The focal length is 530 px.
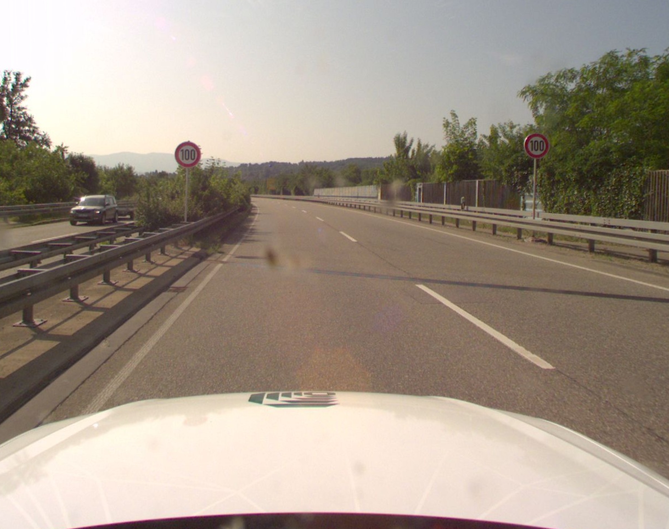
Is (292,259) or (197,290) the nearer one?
(197,290)

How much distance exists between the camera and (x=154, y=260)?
1137 cm

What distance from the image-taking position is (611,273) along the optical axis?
10524 millimetres

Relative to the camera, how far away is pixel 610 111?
16.6 metres

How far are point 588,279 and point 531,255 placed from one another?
11.4 ft

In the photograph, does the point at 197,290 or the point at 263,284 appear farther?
the point at 263,284

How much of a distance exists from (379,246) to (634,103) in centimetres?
873

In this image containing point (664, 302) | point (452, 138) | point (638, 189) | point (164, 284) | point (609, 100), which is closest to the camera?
point (664, 302)

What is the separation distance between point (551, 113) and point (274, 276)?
49.4ft

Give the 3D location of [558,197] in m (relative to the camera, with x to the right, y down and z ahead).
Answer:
(8.20, -2.53, 20.45)

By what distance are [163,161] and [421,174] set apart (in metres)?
28.9

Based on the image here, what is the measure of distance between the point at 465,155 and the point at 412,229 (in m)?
11.0

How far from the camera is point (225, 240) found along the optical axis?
17927 millimetres

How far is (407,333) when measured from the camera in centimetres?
612

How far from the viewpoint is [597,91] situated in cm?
1888

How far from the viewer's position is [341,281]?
9.61m

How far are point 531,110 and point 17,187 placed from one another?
31.5m

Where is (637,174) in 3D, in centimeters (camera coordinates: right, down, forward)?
(867, -265, 1606)

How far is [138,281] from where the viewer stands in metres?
8.80

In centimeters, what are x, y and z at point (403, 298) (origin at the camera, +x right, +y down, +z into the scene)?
(97, 45, 808)

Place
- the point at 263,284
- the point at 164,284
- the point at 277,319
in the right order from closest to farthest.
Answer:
the point at 277,319
the point at 164,284
the point at 263,284

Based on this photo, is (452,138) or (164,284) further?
(452,138)

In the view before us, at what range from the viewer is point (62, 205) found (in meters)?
32.4
